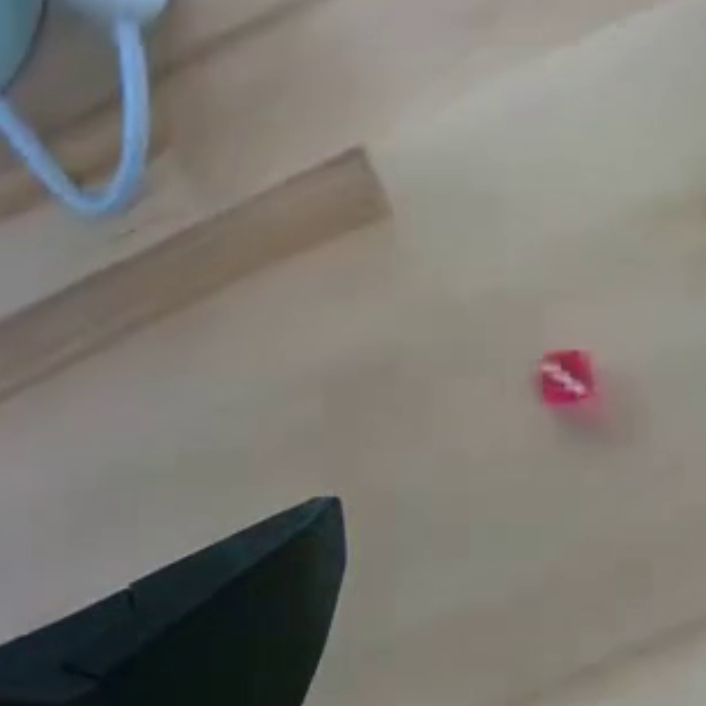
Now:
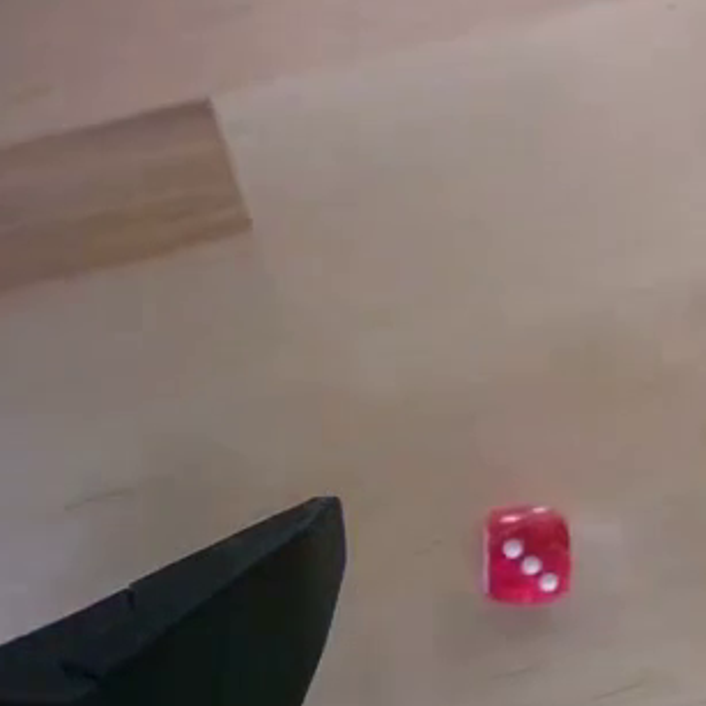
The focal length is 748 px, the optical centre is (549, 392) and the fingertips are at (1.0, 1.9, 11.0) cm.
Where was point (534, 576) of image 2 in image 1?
[572, 387]
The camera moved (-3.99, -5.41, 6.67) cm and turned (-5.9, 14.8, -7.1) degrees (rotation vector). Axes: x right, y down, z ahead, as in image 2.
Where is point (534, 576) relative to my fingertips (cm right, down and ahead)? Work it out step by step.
In image 1: (572, 387)
Lens distortion: small
With the camera's turn undone = (572, 387) rotated by (5.9, -14.8, 7.1) degrees = (381, 299)
Shift in y = 299 − 576 = -277 px
Pixels from centre = 299 − 392 = -93 px
Depth = (focal length × move down − pixels from centre × move ahead) ÷ shift = (748 × (-5.41) − (-93) × 6.67) ÷ (-277) = (-4046.68 − (-620.31)) ÷ (-277) = -3426.37 ÷ (-277) = 12.4 cm
Right of the camera = (x − centre x) × depth ÷ focal length = (534 − 549) × 12.4 ÷ 748 = -0.2 cm
Down from the camera = (y − centre y) × depth ÷ focal length = (576 − 392) × 12.4 ÷ 748 = 3.1 cm
Offset = (right, down, depth) − fingertips = (-0.2, 3.1, 12.4) − (1.0, 1.9, 11.0) = (-1.2, 1.2, 1.4) cm
Is that point where the fingertips would close? maybe
